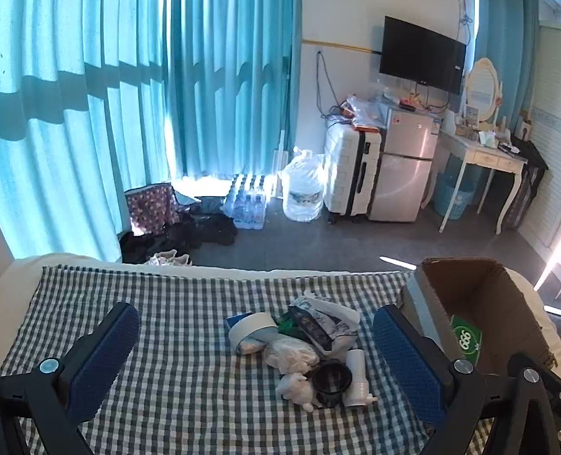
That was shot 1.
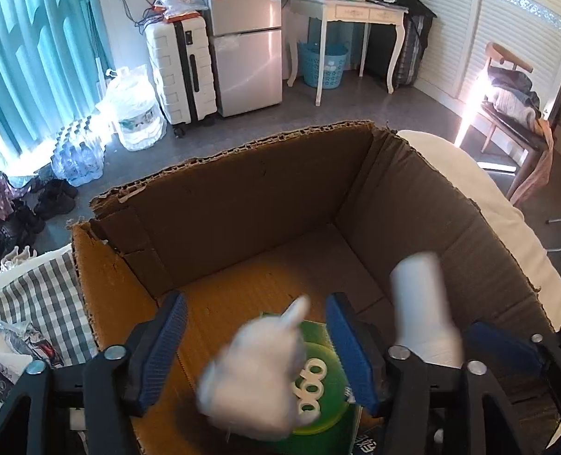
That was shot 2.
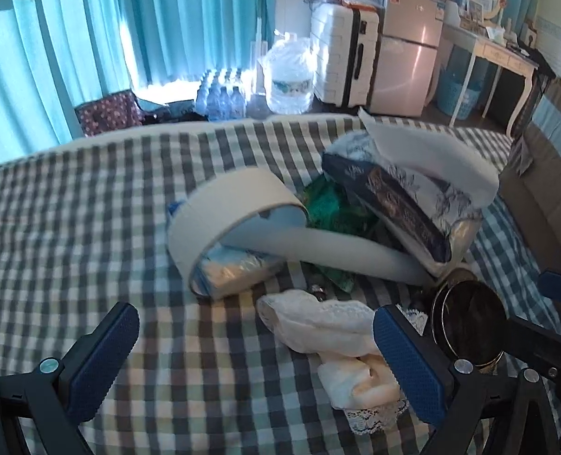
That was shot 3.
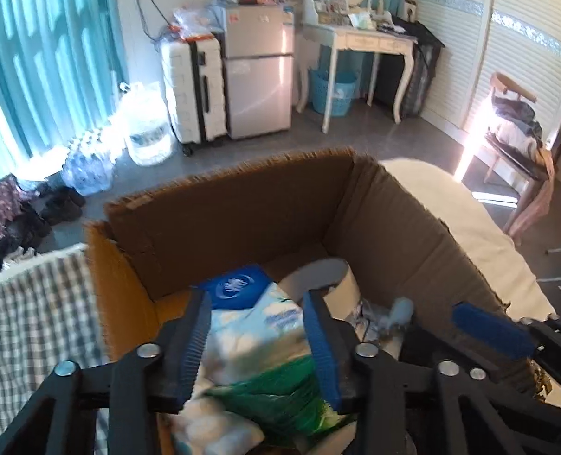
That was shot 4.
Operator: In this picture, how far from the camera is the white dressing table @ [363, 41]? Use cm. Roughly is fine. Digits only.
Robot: 142
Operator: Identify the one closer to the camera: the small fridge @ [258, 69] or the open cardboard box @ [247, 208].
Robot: open cardboard box
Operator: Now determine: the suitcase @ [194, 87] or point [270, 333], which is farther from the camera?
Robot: suitcase @ [194, 87]
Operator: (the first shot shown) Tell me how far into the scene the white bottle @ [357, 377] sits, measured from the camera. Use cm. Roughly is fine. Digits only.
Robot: 40
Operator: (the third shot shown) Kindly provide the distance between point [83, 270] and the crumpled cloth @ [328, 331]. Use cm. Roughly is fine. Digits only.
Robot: 18
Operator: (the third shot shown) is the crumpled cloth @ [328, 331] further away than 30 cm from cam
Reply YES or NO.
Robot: NO
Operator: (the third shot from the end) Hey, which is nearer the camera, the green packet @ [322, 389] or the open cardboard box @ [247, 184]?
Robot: green packet
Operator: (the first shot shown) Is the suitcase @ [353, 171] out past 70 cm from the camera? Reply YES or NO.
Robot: YES
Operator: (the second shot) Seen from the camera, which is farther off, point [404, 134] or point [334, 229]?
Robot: point [404, 134]
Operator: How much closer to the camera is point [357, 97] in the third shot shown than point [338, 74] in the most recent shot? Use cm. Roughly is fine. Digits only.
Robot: 33
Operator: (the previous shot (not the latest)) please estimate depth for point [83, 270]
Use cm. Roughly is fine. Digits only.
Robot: 18
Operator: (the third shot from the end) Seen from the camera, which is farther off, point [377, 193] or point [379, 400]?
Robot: point [377, 193]
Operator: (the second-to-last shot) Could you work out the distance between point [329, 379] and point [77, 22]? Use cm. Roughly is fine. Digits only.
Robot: 158
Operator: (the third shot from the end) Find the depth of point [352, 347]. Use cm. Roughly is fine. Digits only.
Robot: 8
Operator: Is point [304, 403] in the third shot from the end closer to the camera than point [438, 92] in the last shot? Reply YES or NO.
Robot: YES
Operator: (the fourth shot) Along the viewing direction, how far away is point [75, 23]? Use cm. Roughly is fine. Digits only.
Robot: 101
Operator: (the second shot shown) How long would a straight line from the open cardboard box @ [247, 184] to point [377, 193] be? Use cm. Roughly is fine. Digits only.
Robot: 11
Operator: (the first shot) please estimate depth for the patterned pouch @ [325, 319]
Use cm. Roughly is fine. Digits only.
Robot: 46
